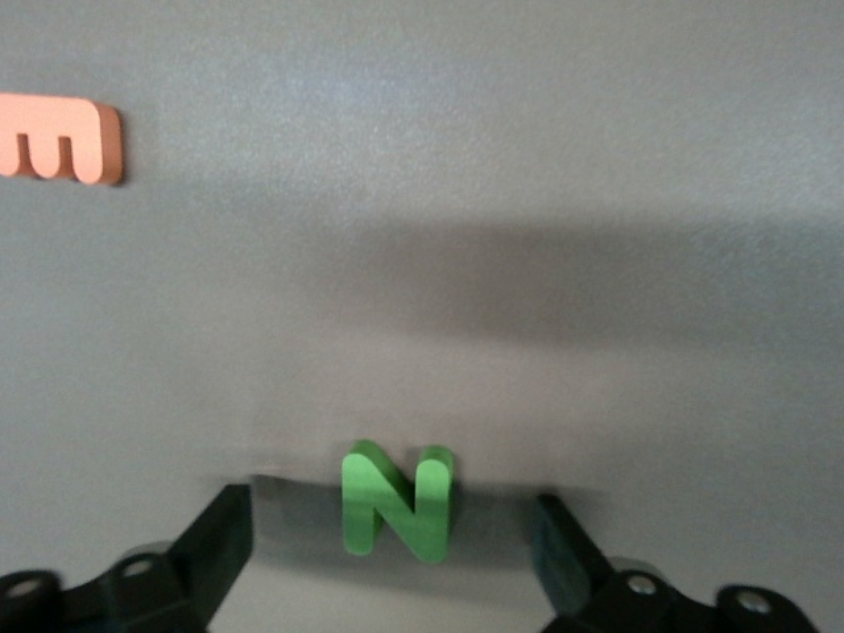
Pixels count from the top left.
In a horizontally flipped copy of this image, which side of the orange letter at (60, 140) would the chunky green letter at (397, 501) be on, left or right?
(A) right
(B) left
B
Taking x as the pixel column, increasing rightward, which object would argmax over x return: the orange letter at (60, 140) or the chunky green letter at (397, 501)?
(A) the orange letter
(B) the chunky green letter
B
